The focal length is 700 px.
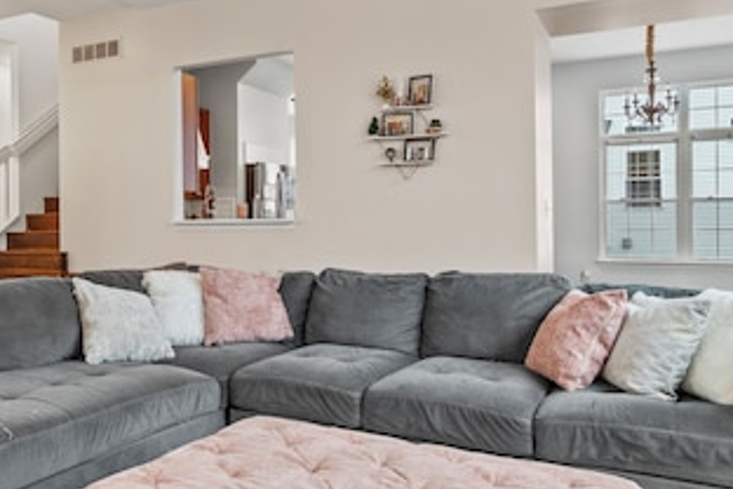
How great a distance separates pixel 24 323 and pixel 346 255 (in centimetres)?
261

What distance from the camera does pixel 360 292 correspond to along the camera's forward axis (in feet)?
11.8

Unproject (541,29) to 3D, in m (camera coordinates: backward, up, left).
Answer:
(-4.67, 1.40, -1.11)

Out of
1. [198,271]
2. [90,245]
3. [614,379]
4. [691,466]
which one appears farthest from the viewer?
[90,245]

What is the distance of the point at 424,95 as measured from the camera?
15.8ft

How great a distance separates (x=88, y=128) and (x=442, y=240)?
3291 millimetres

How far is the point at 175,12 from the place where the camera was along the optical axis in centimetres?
561

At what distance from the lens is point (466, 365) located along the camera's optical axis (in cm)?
307

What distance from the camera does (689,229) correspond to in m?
7.69

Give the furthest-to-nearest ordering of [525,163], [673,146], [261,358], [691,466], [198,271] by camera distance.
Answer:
1. [673,146]
2. [525,163]
3. [198,271]
4. [261,358]
5. [691,466]

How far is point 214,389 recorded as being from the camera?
2.81 meters

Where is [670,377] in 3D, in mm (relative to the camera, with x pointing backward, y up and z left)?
(-2502, -443, -1005)

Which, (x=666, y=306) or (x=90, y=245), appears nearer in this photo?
(x=666, y=306)

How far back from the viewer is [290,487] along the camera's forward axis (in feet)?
5.38

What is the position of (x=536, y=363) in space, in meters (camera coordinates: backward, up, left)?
(-2.89, -0.47, -0.66)

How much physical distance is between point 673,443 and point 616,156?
625 cm

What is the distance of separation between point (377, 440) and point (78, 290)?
1775 mm

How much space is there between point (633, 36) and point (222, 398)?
5803 millimetres

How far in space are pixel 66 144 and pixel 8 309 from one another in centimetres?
358

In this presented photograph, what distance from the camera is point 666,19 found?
498 cm

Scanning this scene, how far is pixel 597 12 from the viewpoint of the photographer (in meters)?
4.71

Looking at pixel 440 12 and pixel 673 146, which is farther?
pixel 673 146

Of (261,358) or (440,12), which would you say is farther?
(440,12)
